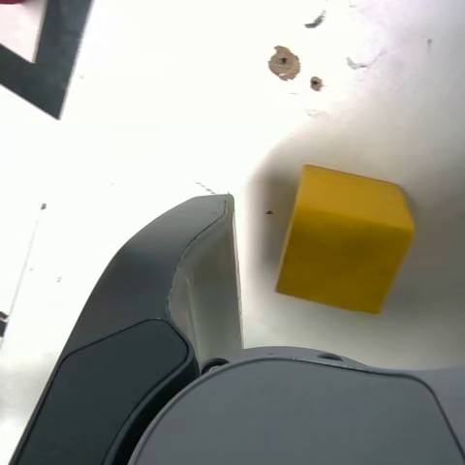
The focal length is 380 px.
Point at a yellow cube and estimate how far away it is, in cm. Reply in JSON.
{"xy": [344, 250], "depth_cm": 13.3}
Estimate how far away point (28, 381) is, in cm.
30.3
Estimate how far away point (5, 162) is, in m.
0.198
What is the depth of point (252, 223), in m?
0.183
